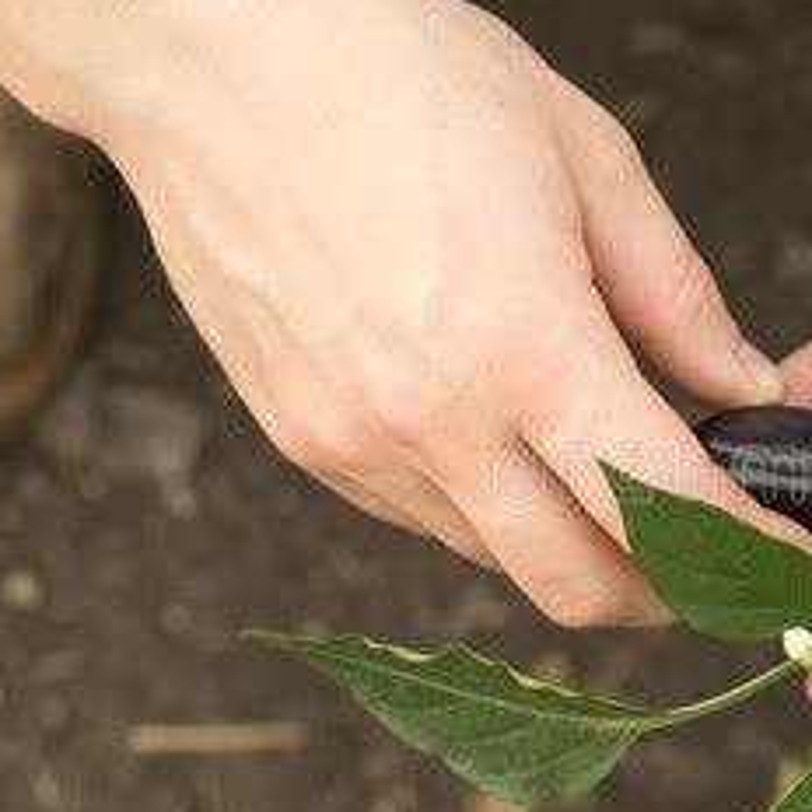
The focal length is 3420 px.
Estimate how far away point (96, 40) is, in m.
0.731
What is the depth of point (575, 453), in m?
0.702
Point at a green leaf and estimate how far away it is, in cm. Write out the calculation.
Pixel: (481, 715)
Opposite edges: (250, 635), (621, 757)
Size in the image = sqrt((621 - 250)^2 + (757 - 635)^2) = 391 px
Real size ≈ 7.5 cm
Depth = focal length * real size / size in the image = 3420 * 7.5 / 391 = 65.6 cm
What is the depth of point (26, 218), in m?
1.030
